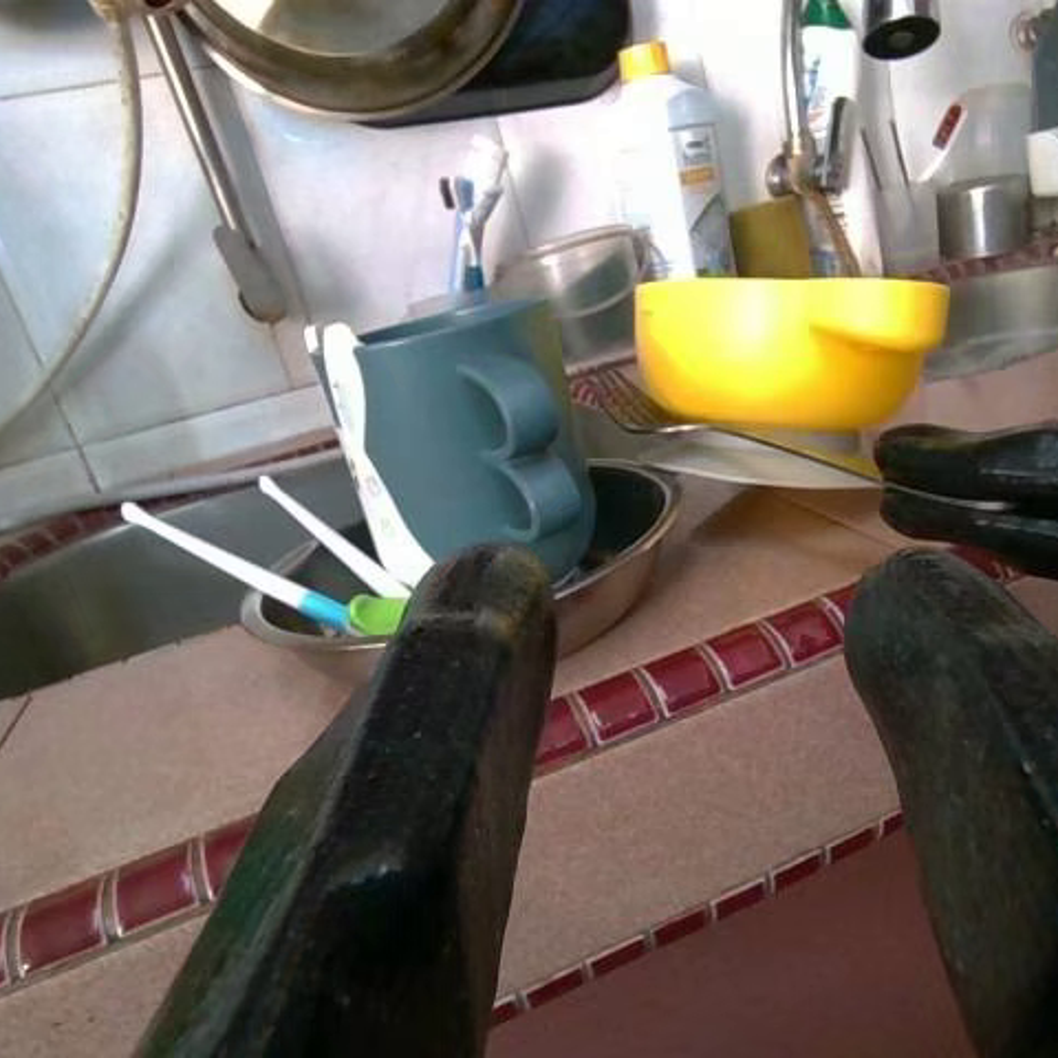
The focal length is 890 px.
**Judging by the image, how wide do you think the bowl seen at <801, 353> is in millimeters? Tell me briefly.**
47 millimeters or so.

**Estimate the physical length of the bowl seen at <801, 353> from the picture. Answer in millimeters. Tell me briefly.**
102 millimeters or so.

